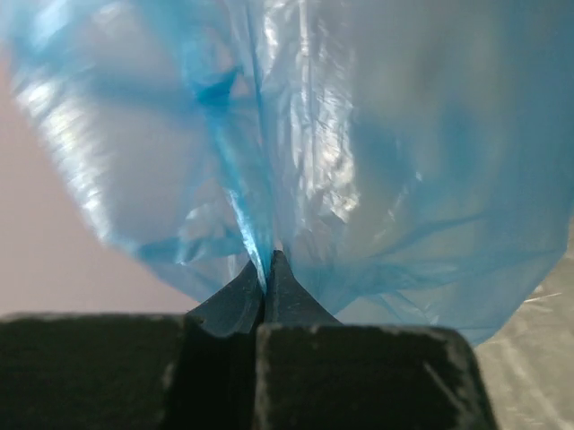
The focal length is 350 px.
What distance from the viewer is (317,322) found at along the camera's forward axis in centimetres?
7.7

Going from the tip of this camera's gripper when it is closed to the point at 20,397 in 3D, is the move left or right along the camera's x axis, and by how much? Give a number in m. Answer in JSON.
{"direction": "left", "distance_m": 0.017}

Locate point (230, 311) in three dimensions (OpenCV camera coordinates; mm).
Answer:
(-13, 23, 84)

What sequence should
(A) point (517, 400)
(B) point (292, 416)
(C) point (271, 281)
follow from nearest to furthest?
(B) point (292, 416) → (C) point (271, 281) → (A) point (517, 400)

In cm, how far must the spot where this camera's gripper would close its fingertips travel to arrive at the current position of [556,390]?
33.7

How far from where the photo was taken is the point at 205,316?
81 mm

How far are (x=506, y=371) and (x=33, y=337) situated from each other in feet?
1.49

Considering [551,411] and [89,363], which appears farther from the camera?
[551,411]

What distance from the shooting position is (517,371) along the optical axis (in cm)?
36.0

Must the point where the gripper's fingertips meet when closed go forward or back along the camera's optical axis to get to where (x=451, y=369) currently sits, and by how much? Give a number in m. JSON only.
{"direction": "back", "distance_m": 0.118}

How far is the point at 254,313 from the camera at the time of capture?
3.32 inches

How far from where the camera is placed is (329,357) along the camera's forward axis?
0.03m

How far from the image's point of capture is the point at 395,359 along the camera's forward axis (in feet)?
0.11

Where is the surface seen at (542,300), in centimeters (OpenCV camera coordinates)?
(24.9, 8.1, 33.7)

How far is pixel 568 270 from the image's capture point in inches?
12.51

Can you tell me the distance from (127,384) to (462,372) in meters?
0.03

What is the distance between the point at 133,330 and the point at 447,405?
3.0 centimetres

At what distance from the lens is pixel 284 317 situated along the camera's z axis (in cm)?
8.0

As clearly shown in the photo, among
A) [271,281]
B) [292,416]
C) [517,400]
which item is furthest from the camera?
[517,400]

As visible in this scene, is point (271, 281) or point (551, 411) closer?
point (271, 281)

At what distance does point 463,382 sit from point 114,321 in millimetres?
33

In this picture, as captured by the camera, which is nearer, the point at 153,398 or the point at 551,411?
the point at 153,398

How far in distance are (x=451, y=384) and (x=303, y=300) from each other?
6.2 centimetres

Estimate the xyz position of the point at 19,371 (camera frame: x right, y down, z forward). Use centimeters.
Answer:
(-2.4, 1.4, 3.1)

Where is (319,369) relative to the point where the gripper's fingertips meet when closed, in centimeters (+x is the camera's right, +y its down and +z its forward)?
(0.9, -0.4, -11.8)

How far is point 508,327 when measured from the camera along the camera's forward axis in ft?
1.22
